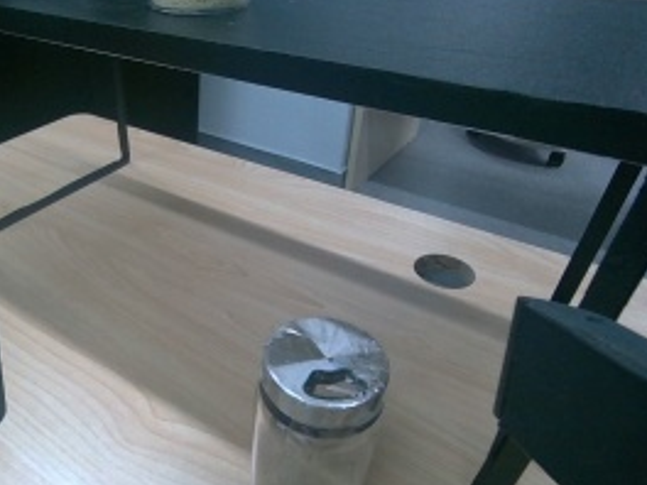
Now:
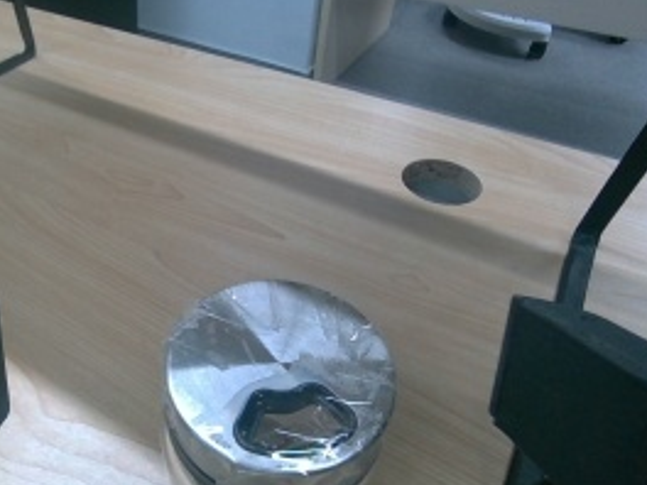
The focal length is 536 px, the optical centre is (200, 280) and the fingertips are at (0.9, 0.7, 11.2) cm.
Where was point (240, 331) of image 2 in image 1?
[304, 342]
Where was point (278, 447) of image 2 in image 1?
[327, 396]
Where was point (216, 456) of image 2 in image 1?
[293, 400]
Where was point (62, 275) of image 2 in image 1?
[161, 325]
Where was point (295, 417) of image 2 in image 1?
[335, 385]
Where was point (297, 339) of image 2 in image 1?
[336, 346]
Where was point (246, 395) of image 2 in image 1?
[308, 372]
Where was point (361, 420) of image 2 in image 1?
[371, 385]
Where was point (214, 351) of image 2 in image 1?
[290, 351]
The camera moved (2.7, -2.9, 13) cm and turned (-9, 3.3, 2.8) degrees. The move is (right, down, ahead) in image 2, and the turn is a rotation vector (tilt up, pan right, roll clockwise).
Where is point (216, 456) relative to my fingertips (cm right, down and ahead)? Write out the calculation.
In image 1: (293, 400)
Lens distortion: small
Without the rotation = (293, 400) rotated by (9, -3.3, -2.8) degrees = (263, 310)
Disparity in y = 310 − 456 = -146 px
Pixels from centre = 310 − 280 = 30 px
Depth = (focal length × move down − pixels from centre × move ahead) ÷ disparity = (536 × (-2.9) − 30 × 13) ÷ (-146) = (-1554.4 − 390) ÷ (-146) = -1944.4 ÷ (-146) = 13.3 cm
Right of the camera = (x − centre x) × depth ÷ focal length = (216 − 200) × 13.3 ÷ 536 = 0.4 cm
Down from the camera = (y − centre y) × depth ÷ focal length = (456 − 280) × 13.3 ÷ 536 = 4.4 cm
Offset = (right, down, depth) − fingertips = (0.4, 4.4, 13.3) − (0.9, 0.7, 11.2) = (-0.5, 3.7, 2.1) cm
Between the fingers? no
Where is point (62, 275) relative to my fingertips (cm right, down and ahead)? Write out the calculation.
In image 1: (161, 325)
Lens distortion: small
Without the rotation = (161, 325) rotated by (9, -3.3, -2.8) degrees = (130, 243)
Disparity in x = 130 − 62 = 68 px
Pixels from centre = 130 − 200 = -70 px
Depth = (focal length × move right − pixels from centre × move ahead) ÷ disparity = (536 × 2.7 − (-70) × 13) ÷ 68 = (1447.2 − (-910)) ÷ 68 = 2357.2 ÷ 68 = 34.7 cm
Right of the camera = (x − centre x) × depth ÷ focal length = (62 − 200) × 34.7 ÷ 536 = -8.9 cm
Down from the camera = (y − centre y) × depth ÷ focal length = (275 − 280) × 34.7 ÷ 536 = -0.3 cm
Offset = (right, down, depth) − fingertips = (-8.9, -0.3, 34.7) − (0.9, 0.7, 11.2) = (-9.8, -1.0, 23.5) cm
Between the fingers? no
